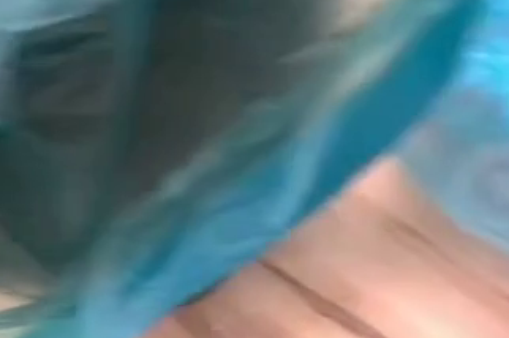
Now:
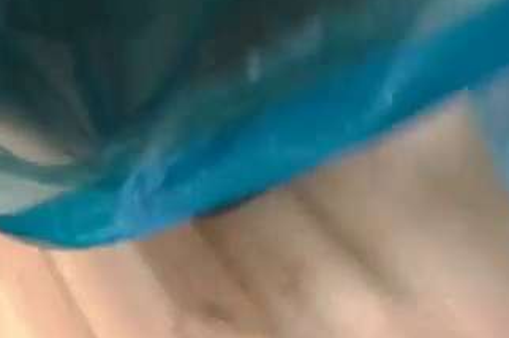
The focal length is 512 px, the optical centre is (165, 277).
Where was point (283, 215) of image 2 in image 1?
[258, 291]
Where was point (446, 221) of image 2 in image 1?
[410, 266]
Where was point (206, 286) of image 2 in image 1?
out of view
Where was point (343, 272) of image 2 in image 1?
[327, 334]
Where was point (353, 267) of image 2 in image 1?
[335, 327]
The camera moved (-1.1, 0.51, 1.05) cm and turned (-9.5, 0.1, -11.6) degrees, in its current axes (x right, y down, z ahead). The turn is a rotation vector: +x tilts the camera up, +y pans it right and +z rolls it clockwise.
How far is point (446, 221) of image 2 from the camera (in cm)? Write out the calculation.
In image 1: (410, 266)
Lens distortion: small
Corrected for the turn = (410, 266) rotated by (9.5, -0.1, 11.6) degrees = (417, 231)
Disparity in x = 417 - 446 = -29 px
Pixels from centre = 417 - 165 = 252 px
Depth = (focal length * move right - pixels from centre * move ahead) / disparity = (512 * (-1.1) - 252 * 1.05) / (-29) = (-563.2 - 264.6) / (-29) = -827.8 / (-29) = 28.5 cm
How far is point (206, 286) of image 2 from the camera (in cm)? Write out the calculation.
In image 1: out of view, so can't triangulate
Estimated depth: about 31.1 cm
